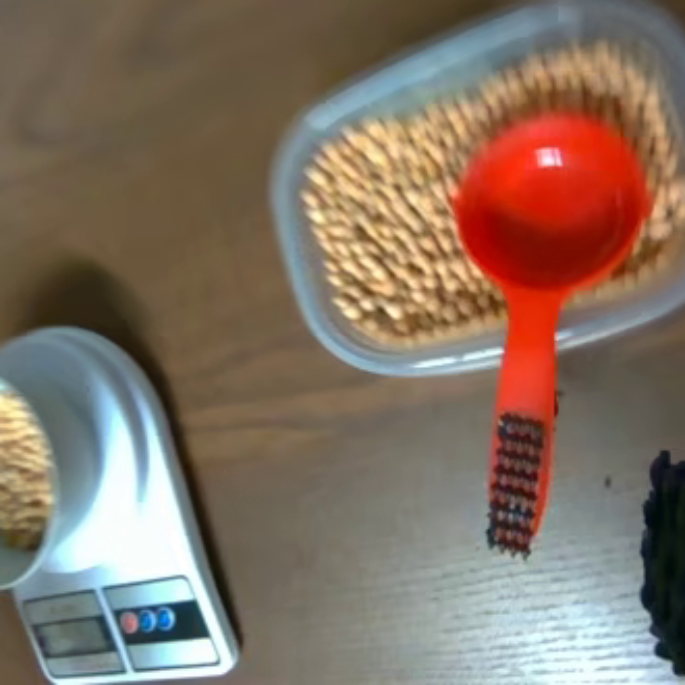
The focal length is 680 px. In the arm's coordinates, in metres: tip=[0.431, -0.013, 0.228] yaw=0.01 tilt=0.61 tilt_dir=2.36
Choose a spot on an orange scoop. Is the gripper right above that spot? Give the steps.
Orange scoop: pixel (553, 196)
Going straight down, the gripper lands at: (493, 402)
Gap right in the picture ≈ 0.019 m
Gap up in the picture ≈ 0.076 m
Picture right, in the arm's axes = (cos(yaw), sin(yaw)) = (cos(0.01), sin(0.01)) = (1.000, 0.010)
Picture up, in the arm's axes = (-sin(yaw), cos(yaw)) = (-0.010, 1.000)
Move = gap right × picture right + gap up × picture up = 0.019 × (1.000, 0.010) + 0.076 × (-0.010, 1.000) = (0.018, 0.076) m
Target = tip + move = (0.431, -0.013) + (0.018, 0.076) = (0.449, 0.063) m
Length of the move = √(0.018² + 0.076²) = 0.078 m
Lined up (within 0.02 m)? 0.078 ≥ 0.02, so no
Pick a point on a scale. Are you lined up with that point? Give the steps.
Scale: pixel (119, 605)
Going straight down, the gripper lands at: (493, 402)
Gap right in the picture ≈ -0.227 m
Gap up in the picture ≈ -0.146 m
Picture right, in the arm's axes = (cos(yaw), sin(yaw)) = (cos(0.01), sin(0.01)) = (1.000, 0.010)
Picture up, in the arm's axes = (-sin(yaw), cos(yaw)) = (-0.010, 1.000)
Move = gap right × picture right + gap up × picture up = -0.227 × (1.000, 0.010) + (-0.146) × (-0.010, 1.000) = (-0.226, -0.148) m
Target = tip + move = (0.431, -0.013) + (-0.226, -0.148) = (0.205, -0.161) m
Length of the move = √((-0.226)² + (-0.148)²) = 0.270 m
Lined up (within 0.02 m)? 0.270 ≥ 0.02, so no
